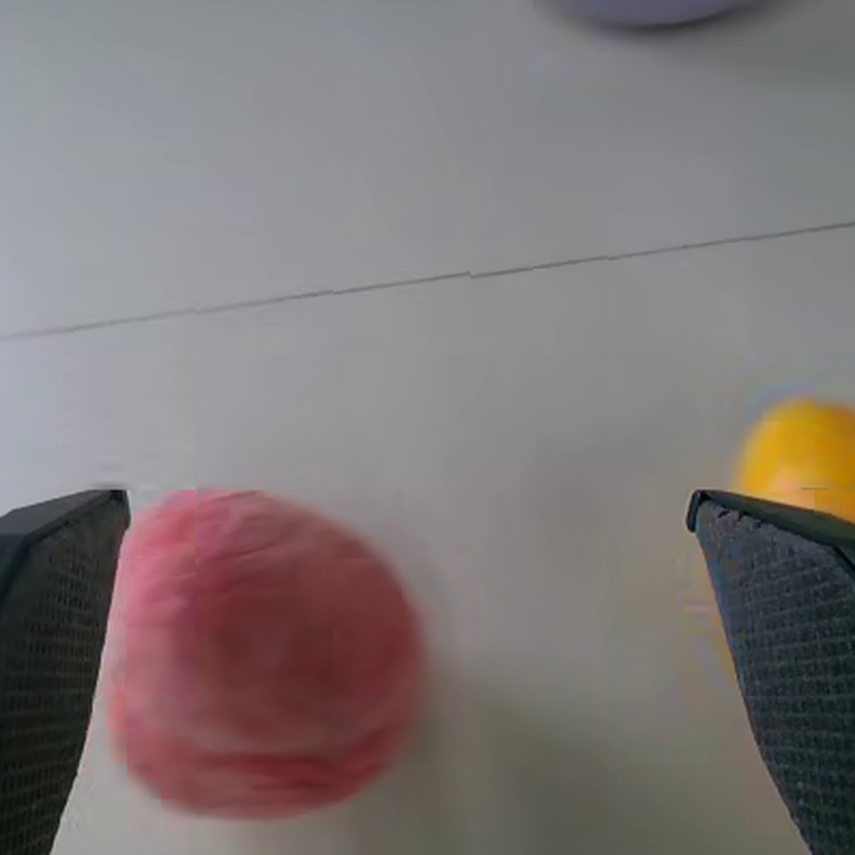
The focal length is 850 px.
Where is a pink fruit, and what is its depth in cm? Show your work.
Position in the image: (265, 649)
Endpoints: (257, 818), (275, 496)
Apparent size = sqrt((275 - 257)^2 + (818 - 496)^2) = 323 px
True size: about 5.8 cm
Distance = focal length * true size / apparent size = 850 * 5.8 / 323 = 15.3 cm
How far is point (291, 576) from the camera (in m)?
0.149
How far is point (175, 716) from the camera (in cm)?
14.1
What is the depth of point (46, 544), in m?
0.078
